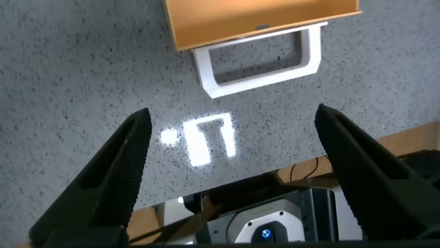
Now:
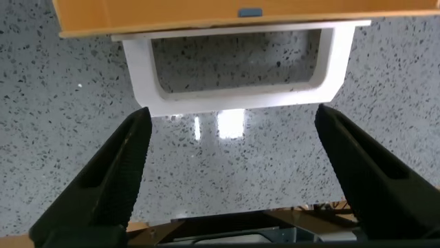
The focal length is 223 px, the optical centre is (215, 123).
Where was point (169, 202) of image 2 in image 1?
[220, 169]
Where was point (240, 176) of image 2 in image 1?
[267, 140]
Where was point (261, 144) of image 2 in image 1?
[277, 114]
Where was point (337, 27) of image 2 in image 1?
[310, 28]
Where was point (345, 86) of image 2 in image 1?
[322, 66]
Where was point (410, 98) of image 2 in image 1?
[363, 67]
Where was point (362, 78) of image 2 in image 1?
[331, 59]
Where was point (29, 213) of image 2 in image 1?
hidden
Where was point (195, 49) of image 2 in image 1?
[228, 56]
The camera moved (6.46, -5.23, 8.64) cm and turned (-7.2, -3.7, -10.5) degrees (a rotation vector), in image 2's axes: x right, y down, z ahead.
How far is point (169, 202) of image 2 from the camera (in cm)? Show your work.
Match in image 1: (220, 169)
Lens distortion: small
With the camera's turn undone = (220, 169) rotated by (7.2, 3.7, 10.5) degrees = (228, 142)
Shift in y = 142 − 202 = -60 px
Pixels from centre = 142 − 123 = 19 px
Depth = (focal length × move down − pixels from centre × move ahead) / shift = (223 × (-5.23) − 19 × 8.64) / (-60) = (-1166.29 − 164.16) / (-60) = -1330.45 / (-60) = 22.2 cm
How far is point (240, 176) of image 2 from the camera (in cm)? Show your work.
Match in image 1: (267, 140)
Lens distortion: small
With the camera's turn undone = (267, 140) rotated by (7.2, 3.7, 10.5) degrees = (281, 123)
Shift in y = 123 − 176 = -53 px
Pixels from centre = 123 − 123 = 0 px
Depth = (focal length × move down − pixels from centre × move ahead) / shift = (223 × (-5.23) − 0 × 8.64) / (-53) = (-1166.29 − 0) / (-53) = -1166.29 / (-53) = 22.0 cm
